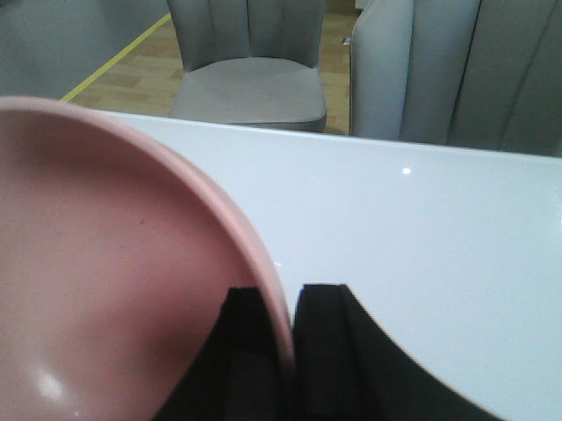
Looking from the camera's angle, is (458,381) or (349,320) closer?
(349,320)

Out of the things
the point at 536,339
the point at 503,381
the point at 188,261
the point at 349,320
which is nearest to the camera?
the point at 349,320

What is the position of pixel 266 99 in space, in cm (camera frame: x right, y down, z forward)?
(-3.5, -29.4, 125.8)

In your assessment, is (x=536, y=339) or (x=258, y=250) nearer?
(x=258, y=250)

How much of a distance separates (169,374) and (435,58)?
3.072ft

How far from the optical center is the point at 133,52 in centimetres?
265.2

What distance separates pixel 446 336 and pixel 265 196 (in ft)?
0.805

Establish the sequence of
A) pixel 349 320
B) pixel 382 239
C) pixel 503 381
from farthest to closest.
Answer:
pixel 382 239 → pixel 503 381 → pixel 349 320

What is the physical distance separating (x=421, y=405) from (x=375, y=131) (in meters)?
0.960

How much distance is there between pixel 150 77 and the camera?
2402mm

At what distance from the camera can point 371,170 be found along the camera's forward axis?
54.2 cm

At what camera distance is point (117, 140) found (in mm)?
116

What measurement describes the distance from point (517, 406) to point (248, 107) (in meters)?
1.027

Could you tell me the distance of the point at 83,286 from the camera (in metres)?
0.142

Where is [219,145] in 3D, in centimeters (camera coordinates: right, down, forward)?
(-8.1, -7.6, 59.4)

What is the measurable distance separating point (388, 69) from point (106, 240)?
2.882 feet

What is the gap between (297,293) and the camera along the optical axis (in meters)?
0.408

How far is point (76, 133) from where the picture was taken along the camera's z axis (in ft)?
0.382

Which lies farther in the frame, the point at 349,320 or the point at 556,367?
the point at 556,367

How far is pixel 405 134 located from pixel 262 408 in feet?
3.361

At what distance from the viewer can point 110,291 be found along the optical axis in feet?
0.466

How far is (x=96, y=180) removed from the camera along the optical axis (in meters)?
0.129

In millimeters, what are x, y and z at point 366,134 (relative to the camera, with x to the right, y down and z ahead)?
(200, -150, 986)
